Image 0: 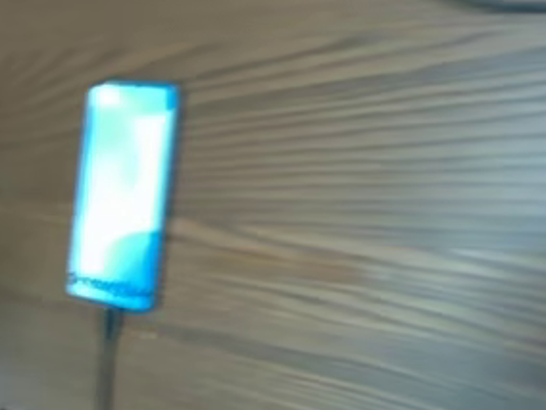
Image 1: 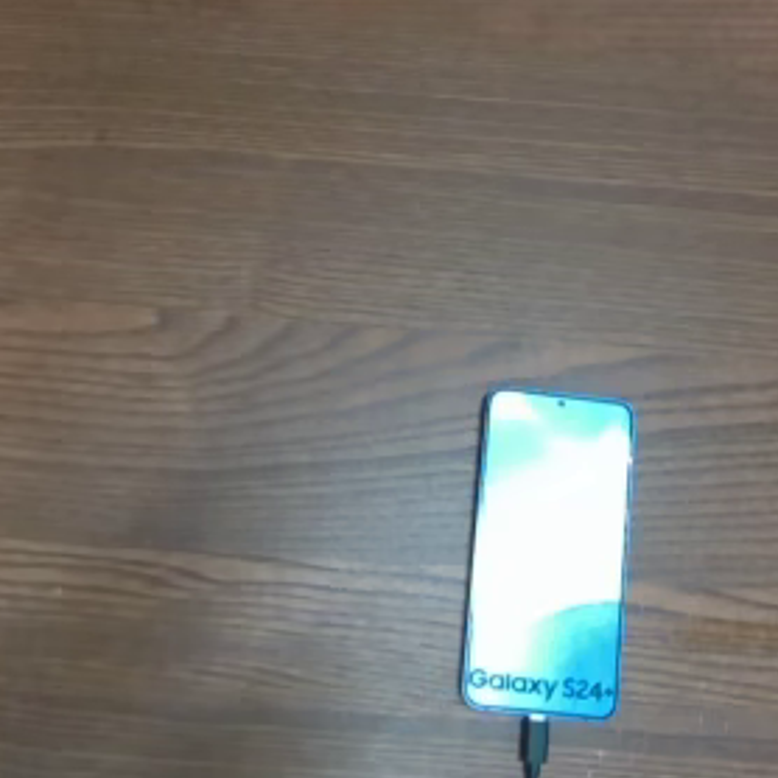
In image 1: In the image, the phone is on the right.
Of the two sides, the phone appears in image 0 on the left.
